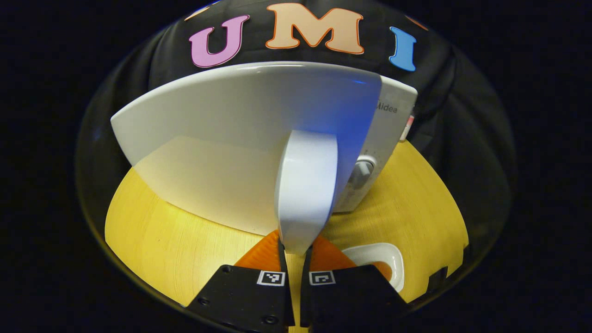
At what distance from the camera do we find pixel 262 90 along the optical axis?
59 millimetres

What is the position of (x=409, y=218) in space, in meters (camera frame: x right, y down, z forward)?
(0.239, 0.116, 0.226)

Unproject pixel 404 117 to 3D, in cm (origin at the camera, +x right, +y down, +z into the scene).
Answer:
(10.1, -5.6, 10.2)

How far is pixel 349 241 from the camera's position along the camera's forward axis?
0.664ft

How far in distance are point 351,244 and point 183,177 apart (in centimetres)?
25.4

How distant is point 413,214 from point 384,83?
30.6 centimetres

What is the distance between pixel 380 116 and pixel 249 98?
108mm

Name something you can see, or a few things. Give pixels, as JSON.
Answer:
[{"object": "door handle", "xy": [303, 198]}]

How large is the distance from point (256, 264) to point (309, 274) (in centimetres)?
3.4

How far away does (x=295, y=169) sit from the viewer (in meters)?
0.061

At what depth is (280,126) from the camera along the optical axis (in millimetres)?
73

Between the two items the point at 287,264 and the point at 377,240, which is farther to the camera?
the point at 377,240

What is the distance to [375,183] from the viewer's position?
302 mm

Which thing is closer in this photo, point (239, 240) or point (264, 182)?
point (264, 182)

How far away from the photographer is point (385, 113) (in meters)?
0.104

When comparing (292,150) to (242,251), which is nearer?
(292,150)

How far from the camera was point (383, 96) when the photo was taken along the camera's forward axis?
90 mm

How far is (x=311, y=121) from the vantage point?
0.228 ft
